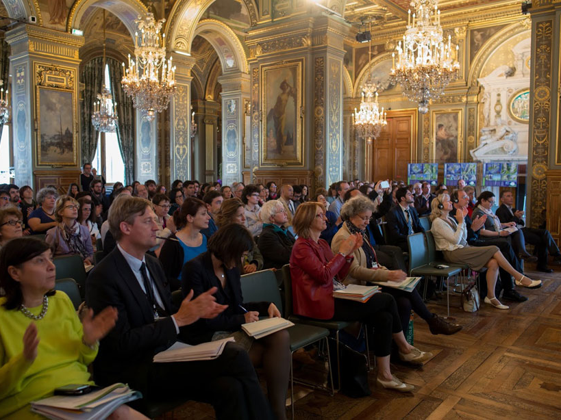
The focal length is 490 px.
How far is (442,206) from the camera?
574 cm

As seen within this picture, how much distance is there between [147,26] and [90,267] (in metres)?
8.15

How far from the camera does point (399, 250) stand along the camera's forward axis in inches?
207

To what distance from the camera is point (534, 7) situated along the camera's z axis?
8.19 meters

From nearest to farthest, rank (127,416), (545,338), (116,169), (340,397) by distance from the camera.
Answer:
(127,416) < (340,397) < (545,338) < (116,169)

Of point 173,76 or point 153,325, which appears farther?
point 173,76

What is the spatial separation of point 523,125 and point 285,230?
480 inches

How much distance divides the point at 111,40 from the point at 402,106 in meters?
10.6

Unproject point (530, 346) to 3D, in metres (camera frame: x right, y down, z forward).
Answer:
(2.18, 1.19, 4.24)

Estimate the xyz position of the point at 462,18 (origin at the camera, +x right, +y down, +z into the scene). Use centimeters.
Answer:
(551, -579, 1469)

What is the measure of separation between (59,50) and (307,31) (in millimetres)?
5446

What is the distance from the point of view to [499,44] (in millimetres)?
14334

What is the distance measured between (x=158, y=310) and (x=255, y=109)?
8759mm

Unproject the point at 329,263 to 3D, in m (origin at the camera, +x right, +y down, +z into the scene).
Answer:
(0.33, 0.37, 3.35)

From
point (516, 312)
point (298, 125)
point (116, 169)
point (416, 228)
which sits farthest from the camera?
point (116, 169)

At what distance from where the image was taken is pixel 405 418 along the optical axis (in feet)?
9.82

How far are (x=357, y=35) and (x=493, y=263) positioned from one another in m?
10.1

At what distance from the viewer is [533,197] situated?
8361mm

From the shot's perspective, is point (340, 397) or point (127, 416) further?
point (340, 397)

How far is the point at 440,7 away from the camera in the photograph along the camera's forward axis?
14.7 meters

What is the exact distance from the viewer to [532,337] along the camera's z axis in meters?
4.47

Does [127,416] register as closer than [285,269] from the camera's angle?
Yes

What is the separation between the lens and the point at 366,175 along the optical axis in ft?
58.2
